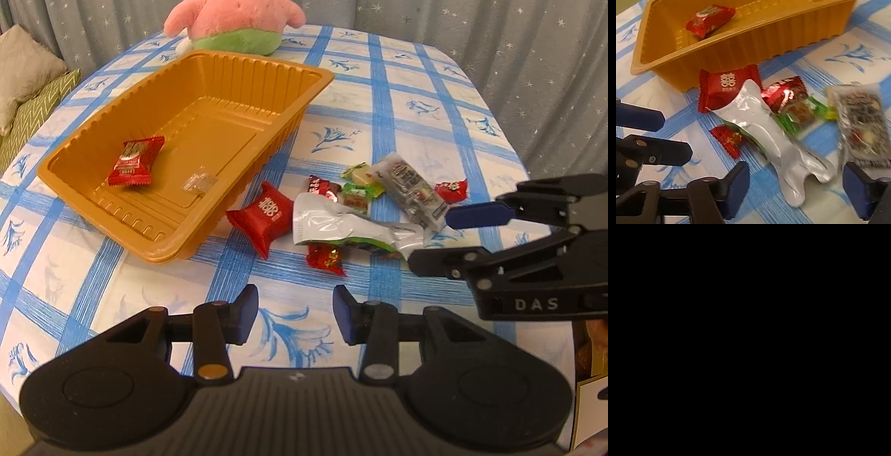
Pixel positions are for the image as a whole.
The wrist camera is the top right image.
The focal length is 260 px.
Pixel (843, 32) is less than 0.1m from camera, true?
no
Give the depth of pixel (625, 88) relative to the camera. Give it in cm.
That's 35.6cm.
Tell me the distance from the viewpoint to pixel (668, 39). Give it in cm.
38.3cm or so.
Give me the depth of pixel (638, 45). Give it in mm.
It's roughly 285mm from the lens.
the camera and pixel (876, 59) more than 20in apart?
no
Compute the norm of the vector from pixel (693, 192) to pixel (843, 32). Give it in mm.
Roughly 289mm in a straight line.
